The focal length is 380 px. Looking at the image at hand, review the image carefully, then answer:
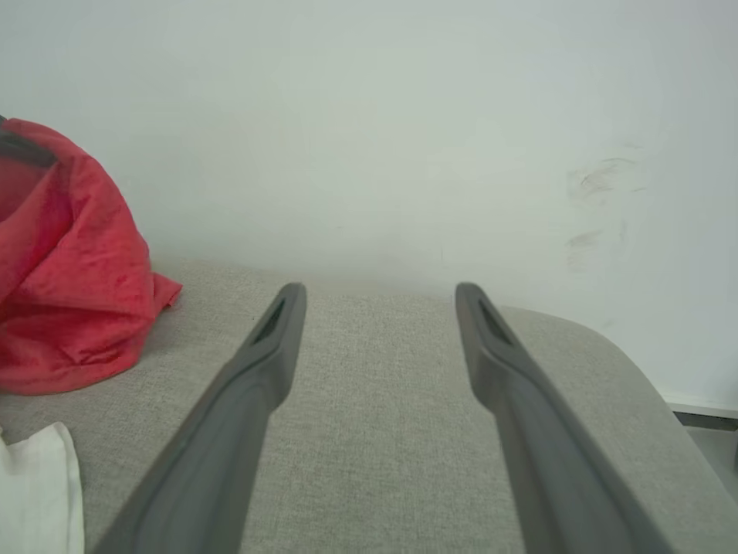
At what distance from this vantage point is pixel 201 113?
48.0cm

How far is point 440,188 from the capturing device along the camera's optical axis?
0.515 meters

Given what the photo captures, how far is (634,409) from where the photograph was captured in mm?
318

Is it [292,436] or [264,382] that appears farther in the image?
[292,436]

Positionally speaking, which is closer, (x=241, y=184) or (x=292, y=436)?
(x=292, y=436)

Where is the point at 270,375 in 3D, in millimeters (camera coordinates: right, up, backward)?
(-21, -21, -82)

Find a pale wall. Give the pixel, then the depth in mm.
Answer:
(424, 114), 464 mm

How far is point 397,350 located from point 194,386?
0.517 ft

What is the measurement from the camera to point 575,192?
0.505 meters

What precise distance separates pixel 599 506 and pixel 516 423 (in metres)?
0.018

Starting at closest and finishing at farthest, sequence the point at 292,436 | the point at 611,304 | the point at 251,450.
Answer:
1. the point at 251,450
2. the point at 292,436
3. the point at 611,304

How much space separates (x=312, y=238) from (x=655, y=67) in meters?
0.485

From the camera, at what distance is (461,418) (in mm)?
273

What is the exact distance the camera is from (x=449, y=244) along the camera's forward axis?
1.843ft

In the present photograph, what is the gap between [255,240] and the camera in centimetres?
57.8

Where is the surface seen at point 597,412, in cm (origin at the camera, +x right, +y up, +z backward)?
(19.0, -11.3, -30.3)

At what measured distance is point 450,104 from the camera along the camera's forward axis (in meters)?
0.456

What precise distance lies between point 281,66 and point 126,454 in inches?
16.69
